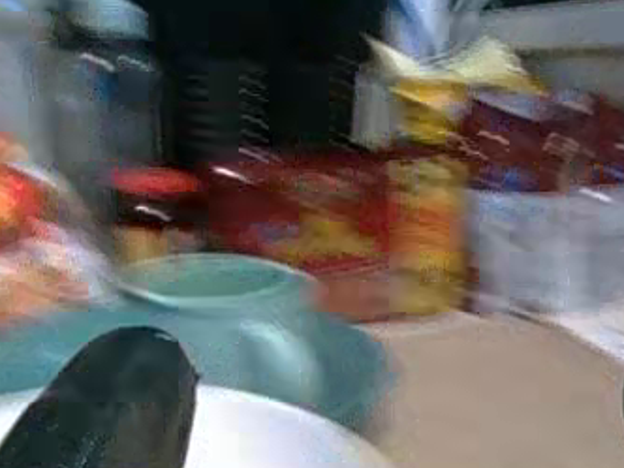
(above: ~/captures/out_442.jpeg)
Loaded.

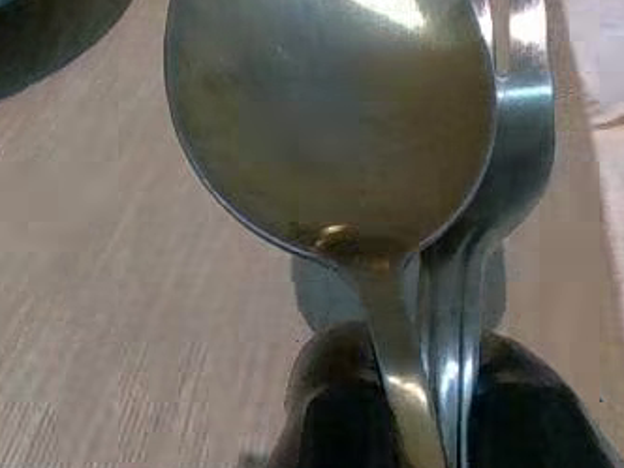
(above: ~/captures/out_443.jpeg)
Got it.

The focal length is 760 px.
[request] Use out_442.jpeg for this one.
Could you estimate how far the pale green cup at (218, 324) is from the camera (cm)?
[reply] 33.3 cm or so.
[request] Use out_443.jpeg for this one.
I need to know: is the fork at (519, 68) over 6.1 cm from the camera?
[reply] yep
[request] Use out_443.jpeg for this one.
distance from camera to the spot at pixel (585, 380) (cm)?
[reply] Roughly 16.1 cm.
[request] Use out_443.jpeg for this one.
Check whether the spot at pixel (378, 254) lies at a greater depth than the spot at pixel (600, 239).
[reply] nope
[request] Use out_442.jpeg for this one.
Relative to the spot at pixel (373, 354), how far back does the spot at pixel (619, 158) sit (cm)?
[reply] 14.5 cm behind.
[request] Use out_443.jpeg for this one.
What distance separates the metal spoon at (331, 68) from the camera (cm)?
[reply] About 10.2 cm from the camera.
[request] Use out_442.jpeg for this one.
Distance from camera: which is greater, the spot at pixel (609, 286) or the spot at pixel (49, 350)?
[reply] The spot at pixel (609, 286) is the more distant one.
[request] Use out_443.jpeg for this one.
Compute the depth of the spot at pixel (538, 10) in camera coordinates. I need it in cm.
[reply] Depth: 10.4 cm.
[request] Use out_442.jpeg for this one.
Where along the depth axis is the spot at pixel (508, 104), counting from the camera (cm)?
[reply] About 57.1 cm.
